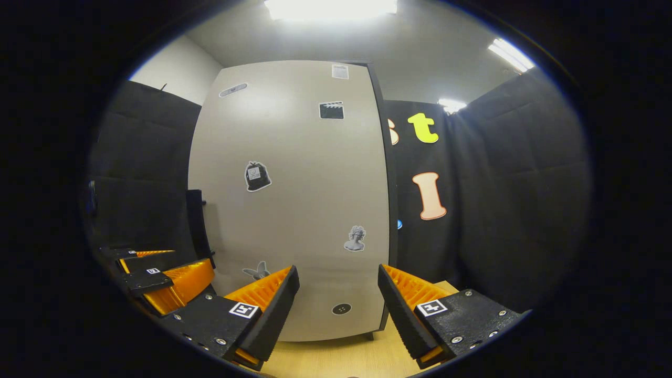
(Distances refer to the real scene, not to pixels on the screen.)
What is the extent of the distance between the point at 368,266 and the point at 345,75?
0.462 meters

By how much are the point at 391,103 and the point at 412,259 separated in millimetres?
1253

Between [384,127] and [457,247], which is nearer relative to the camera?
[384,127]

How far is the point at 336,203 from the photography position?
28.7 cm

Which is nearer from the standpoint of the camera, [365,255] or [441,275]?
[365,255]

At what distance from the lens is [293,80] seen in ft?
0.937

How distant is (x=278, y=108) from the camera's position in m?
0.279

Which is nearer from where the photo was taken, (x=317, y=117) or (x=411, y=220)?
(x=317, y=117)

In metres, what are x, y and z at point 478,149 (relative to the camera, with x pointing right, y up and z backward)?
(0.747, 0.260, -0.630)

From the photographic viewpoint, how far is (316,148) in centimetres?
28.6

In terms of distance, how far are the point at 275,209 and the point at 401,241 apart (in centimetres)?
79.8

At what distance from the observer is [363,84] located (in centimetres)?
29.3

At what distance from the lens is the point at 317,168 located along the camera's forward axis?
286 mm

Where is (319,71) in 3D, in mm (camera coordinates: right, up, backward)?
(-40, 322, -294)

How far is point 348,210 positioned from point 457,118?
40.78 inches

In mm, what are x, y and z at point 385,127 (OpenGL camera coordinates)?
(91, 140, -287)

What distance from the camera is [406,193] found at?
0.914 m

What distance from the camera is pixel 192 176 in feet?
0.773

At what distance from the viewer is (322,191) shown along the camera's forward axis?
0.285m

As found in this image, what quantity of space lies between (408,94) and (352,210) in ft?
4.586

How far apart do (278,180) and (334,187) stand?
0.318 feet
